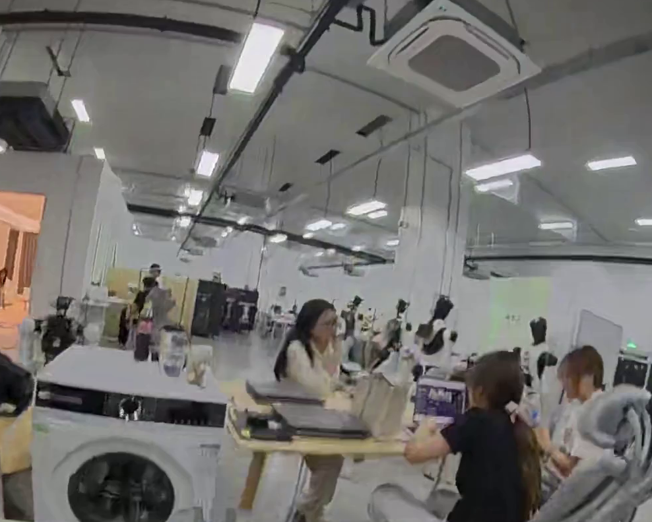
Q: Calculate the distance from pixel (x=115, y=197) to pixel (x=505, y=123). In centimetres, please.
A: around 706.9 centimetres
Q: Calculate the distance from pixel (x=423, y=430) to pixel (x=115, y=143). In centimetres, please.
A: around 820.6 centimetres
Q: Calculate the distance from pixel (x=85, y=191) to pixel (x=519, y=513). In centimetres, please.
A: around 619.4 centimetres
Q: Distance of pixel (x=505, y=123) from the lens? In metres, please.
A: around 6.116 metres
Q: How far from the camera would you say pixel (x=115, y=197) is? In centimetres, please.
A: around 613.2 centimetres
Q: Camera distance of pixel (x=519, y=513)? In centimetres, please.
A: around 86.9 centimetres
